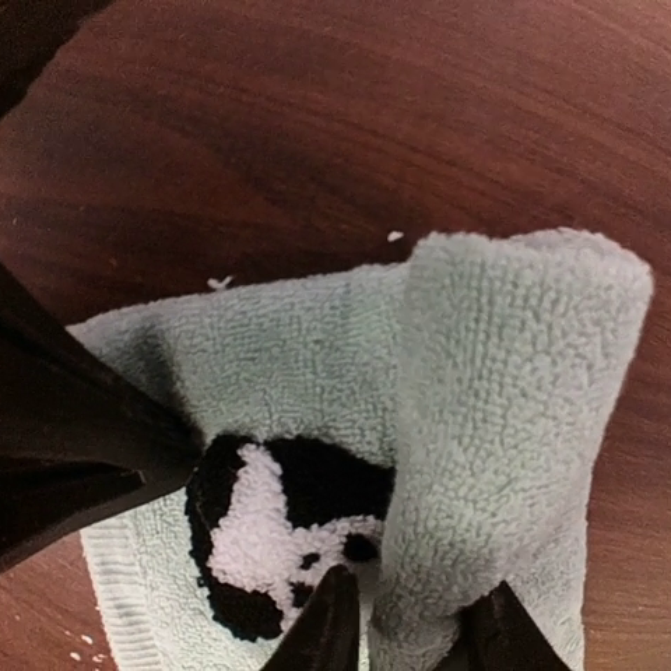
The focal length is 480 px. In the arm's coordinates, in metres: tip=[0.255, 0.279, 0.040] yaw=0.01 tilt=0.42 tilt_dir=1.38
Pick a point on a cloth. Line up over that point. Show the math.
Cloth: at (406, 413)
Going straight down, the gripper lands at: (413, 586)
Gap right in the picture ≈ -0.002 m
Gap up in the picture ≈ 0.041 m
Picture right, in the arm's axes = (cos(yaw), sin(yaw)) = (cos(0.01), sin(0.01)) = (1.000, 0.010)
Picture up, in the arm's axes = (-sin(yaw), cos(yaw)) = (-0.010, 1.000)
Move = gap right × picture right + gap up × picture up = -0.002 × (1.000, 0.010) + 0.041 × (-0.010, 1.000) = (-0.002, 0.041) m
New position = tip + move = (0.255, 0.279) + (-0.002, 0.041) = (0.253, 0.320) m
Length of the move = √((-0.002)² + 0.041²) = 0.041 m
Lined up already (within 0.02 m)? 0.041 ≥ 0.02, so no
